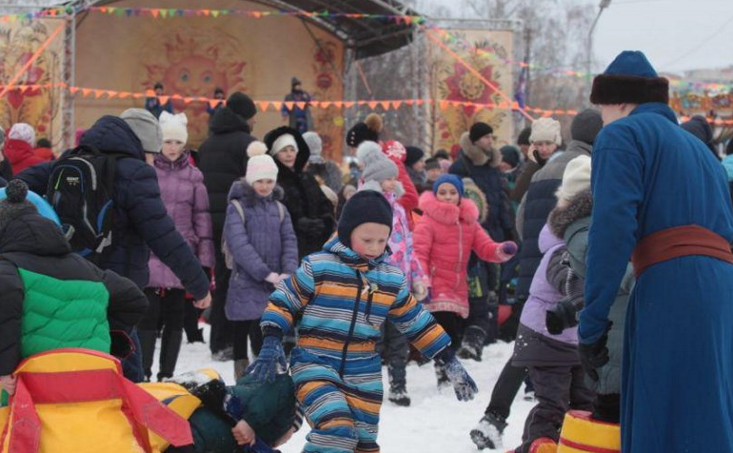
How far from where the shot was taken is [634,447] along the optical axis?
4407 mm

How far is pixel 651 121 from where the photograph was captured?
458cm

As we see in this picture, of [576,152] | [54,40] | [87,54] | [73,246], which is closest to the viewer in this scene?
[73,246]

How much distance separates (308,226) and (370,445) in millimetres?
5215

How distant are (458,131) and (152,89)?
5956 millimetres

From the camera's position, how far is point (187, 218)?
9.91 meters

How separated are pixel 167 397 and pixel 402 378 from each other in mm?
4665

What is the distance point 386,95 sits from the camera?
40.9 metres

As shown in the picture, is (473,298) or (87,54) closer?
(473,298)

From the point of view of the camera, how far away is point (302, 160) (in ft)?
34.9

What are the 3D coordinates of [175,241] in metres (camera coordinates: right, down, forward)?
(-0.98, 0.08, 6.66)

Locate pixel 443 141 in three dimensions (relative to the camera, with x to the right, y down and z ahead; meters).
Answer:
(1.24, -1.38, 21.09)

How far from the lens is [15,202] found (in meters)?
4.92

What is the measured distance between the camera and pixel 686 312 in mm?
4340

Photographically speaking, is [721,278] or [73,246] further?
[73,246]

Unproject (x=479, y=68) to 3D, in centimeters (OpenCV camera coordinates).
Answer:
(181, -252, 2096)

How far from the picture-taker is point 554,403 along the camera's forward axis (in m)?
7.01

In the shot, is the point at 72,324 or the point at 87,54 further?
the point at 87,54

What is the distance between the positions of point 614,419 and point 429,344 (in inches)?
35.9

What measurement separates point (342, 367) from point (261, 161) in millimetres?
4396

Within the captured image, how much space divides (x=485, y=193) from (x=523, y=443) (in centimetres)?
568

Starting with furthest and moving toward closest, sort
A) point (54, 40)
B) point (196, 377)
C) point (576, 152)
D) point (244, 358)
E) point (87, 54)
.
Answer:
1. point (87, 54)
2. point (54, 40)
3. point (244, 358)
4. point (576, 152)
5. point (196, 377)

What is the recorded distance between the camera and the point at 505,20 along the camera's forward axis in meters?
20.9
